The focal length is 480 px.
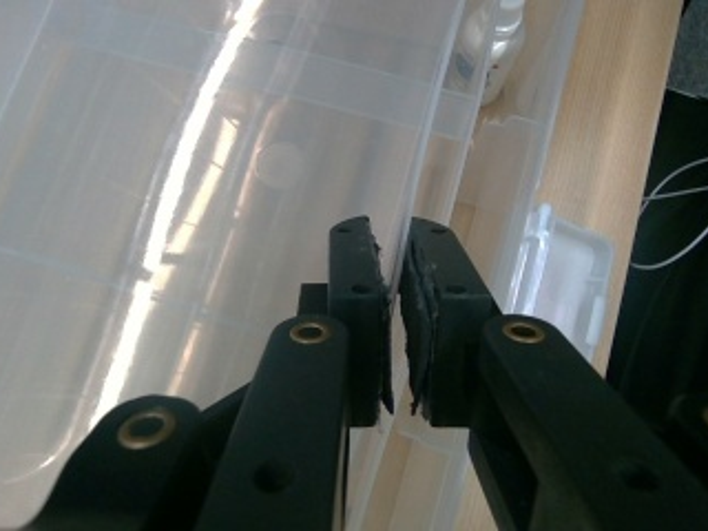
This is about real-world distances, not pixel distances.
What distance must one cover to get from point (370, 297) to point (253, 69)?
16.6cm

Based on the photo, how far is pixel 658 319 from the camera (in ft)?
0.93

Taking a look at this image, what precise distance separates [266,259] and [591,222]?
0.18m

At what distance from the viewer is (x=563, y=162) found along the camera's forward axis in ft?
0.91

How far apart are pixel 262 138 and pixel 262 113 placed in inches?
0.44

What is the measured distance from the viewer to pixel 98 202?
0.20m

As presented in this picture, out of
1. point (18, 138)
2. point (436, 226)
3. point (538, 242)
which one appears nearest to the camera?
point (436, 226)

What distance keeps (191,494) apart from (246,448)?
0.01m

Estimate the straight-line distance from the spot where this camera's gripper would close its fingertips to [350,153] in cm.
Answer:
11.0

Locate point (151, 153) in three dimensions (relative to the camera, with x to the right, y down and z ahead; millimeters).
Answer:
(-88, -49, 208)

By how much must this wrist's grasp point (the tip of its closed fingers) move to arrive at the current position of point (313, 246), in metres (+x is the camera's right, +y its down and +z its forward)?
(-0.026, -0.016, 0.090)

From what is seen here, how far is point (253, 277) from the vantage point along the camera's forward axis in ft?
0.68

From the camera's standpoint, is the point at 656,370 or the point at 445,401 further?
the point at 656,370

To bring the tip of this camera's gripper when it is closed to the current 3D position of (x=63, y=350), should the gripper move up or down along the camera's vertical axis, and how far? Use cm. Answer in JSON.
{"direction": "down", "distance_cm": 2.7}

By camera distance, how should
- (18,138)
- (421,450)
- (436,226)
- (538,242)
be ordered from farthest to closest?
(421,450) → (18,138) → (538,242) → (436,226)

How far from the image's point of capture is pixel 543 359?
0.07 meters

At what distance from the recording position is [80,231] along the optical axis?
0.657 ft

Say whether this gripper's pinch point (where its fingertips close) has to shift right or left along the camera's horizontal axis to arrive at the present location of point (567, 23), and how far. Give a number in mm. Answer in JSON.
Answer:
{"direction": "right", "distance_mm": 74}

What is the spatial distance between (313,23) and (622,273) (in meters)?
0.21

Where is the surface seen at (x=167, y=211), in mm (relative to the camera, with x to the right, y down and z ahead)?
(-81, -24, 208)

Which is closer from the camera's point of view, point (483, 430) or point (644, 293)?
point (483, 430)

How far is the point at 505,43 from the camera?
9.08 inches

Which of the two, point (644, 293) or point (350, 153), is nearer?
point (350, 153)

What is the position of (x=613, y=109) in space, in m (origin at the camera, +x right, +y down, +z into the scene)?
(0.153, -0.092, 0.283)

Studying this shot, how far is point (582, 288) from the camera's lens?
0.20m

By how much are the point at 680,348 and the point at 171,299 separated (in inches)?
10.72

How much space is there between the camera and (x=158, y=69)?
0.21m
